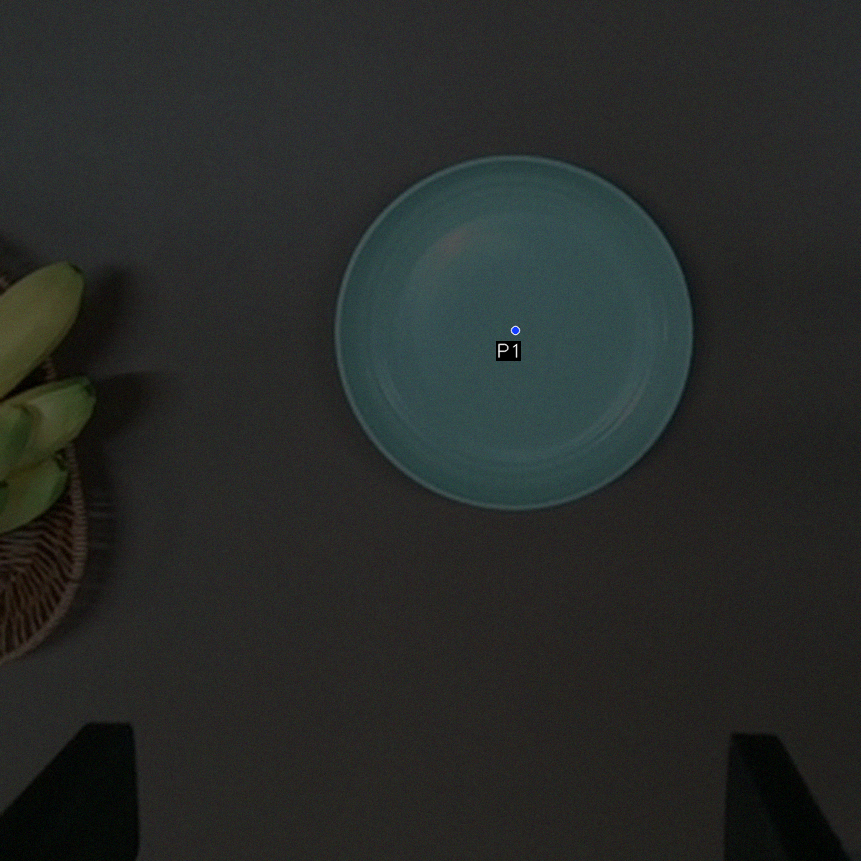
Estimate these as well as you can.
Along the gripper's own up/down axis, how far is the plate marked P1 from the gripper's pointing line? up: 7.1 cm
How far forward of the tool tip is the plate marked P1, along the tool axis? 42.2 cm
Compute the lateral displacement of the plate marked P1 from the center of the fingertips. right: 2.0 cm
